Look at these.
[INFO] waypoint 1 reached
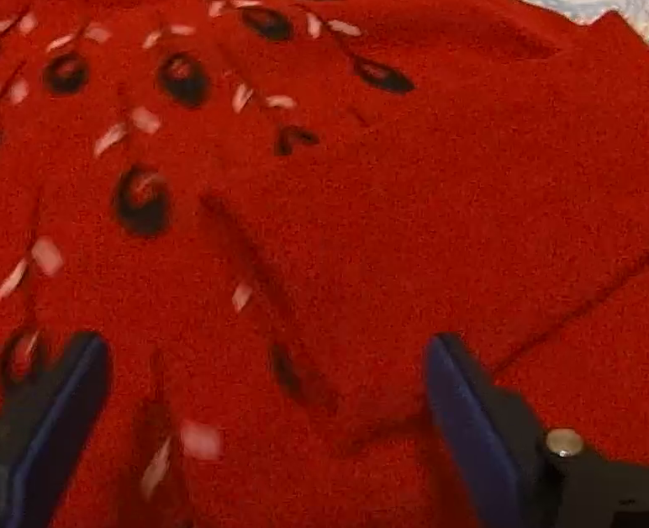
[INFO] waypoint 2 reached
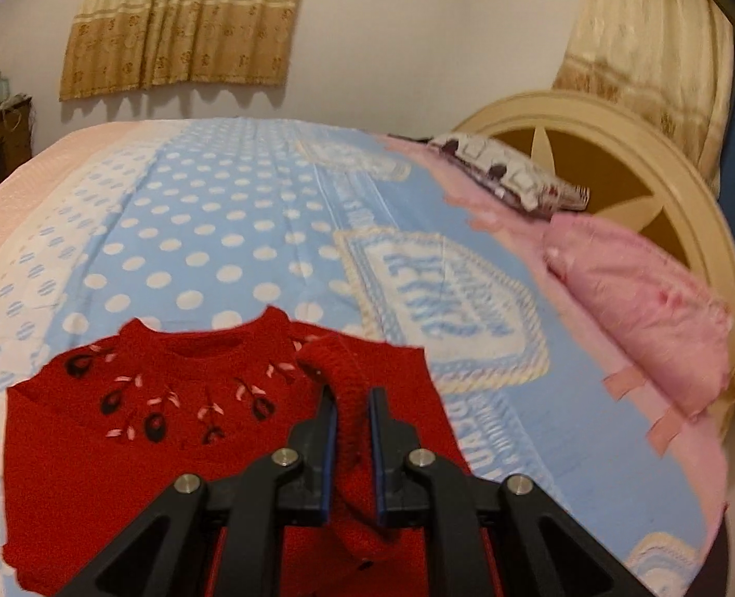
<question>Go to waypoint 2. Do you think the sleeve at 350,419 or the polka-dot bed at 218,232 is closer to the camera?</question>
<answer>The sleeve is closest.</answer>
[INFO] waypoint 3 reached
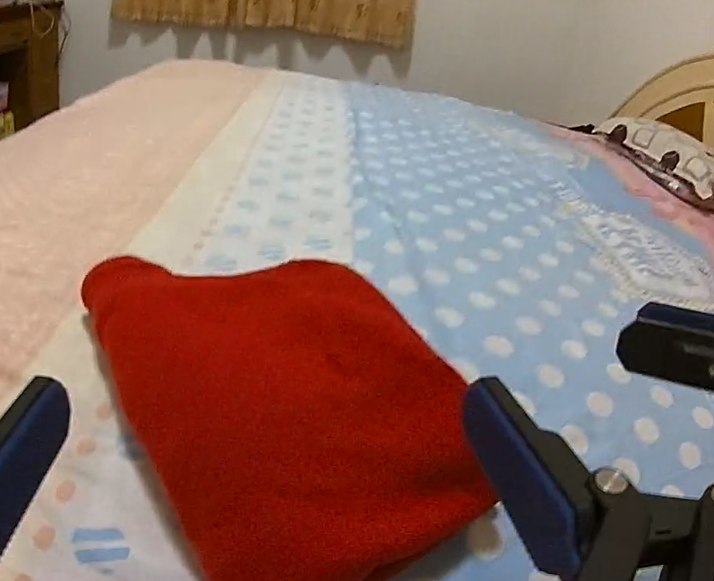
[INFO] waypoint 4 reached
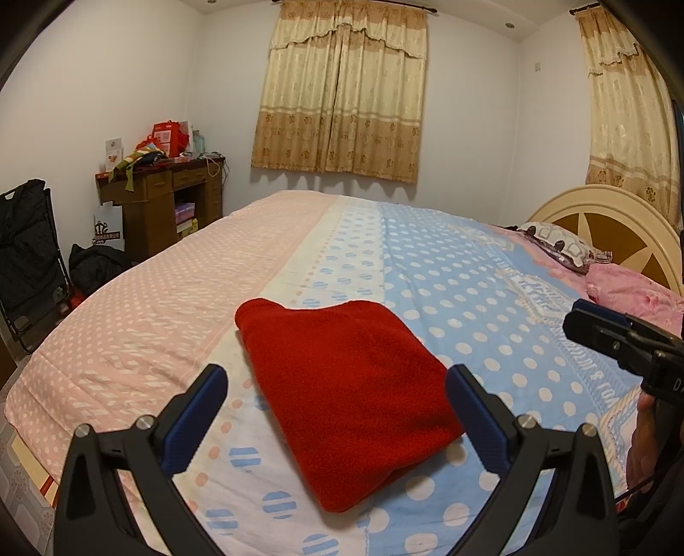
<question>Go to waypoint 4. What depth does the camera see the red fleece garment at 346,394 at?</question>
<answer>It's 0.186 m away.</answer>
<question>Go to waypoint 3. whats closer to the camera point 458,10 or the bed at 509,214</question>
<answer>The closer one is the bed at 509,214.</answer>
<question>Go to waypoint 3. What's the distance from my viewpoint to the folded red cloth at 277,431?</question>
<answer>That's 0.185 m.</answer>
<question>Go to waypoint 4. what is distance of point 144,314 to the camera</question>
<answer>About 0.338 m.</answer>
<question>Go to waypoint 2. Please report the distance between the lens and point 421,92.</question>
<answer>Maybe 1.921 m.</answer>
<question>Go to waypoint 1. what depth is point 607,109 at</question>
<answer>Its depth is about 0.239 m.</answer>
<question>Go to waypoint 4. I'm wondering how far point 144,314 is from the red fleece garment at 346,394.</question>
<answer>Looks like 0.351 m.</answer>
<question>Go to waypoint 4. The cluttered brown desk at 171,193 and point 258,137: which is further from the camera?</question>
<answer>Point 258,137 is more distant.</answer>
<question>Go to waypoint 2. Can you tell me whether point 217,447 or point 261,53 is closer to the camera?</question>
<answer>That would be point 217,447.</answer>
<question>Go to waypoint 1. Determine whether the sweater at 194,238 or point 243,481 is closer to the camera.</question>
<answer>Point 243,481 is the nearer one.</answer>
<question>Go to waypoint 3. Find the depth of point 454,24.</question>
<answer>2.104 m or so.</answer>
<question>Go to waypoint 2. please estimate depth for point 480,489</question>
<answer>It's 0.066 m away.</answer>
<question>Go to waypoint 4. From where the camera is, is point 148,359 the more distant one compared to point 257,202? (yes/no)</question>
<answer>no</answer>
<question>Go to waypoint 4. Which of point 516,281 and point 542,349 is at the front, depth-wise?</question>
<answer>That's point 542,349.</answer>
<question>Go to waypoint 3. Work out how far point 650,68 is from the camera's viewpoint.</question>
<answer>The camera is 1.618 m from point 650,68.</answer>
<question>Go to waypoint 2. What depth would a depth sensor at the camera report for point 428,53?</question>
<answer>It's about 1.719 m away.</answer>
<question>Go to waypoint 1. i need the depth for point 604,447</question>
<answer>Looks like 0.164 m.</answer>
